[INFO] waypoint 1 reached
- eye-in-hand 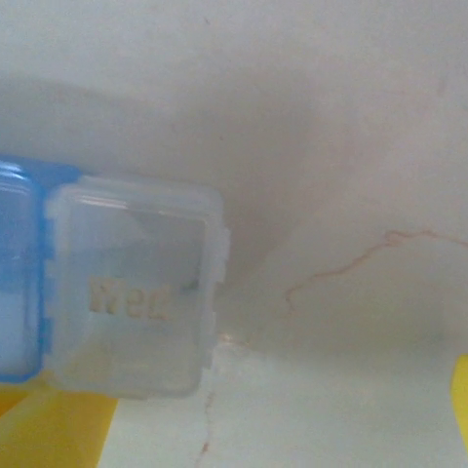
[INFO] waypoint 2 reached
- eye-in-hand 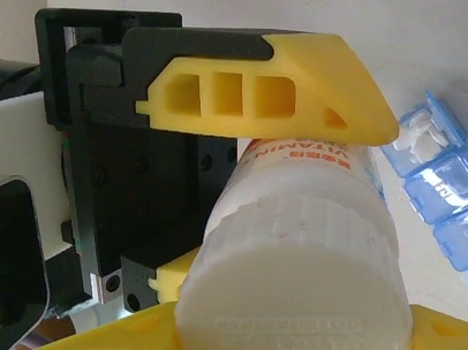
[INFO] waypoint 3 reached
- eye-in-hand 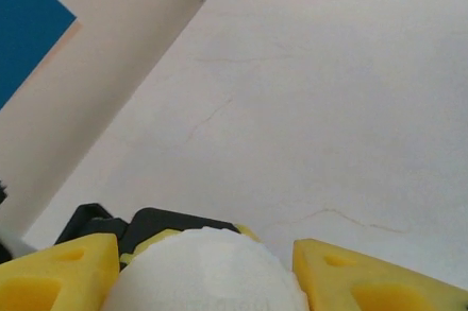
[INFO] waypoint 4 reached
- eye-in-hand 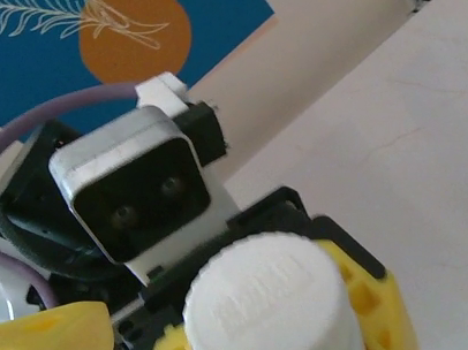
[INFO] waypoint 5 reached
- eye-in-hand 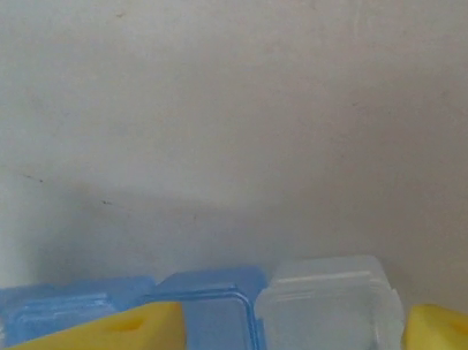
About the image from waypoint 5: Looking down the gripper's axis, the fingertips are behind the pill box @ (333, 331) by 0.4 in.
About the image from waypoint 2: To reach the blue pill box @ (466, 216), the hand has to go right.
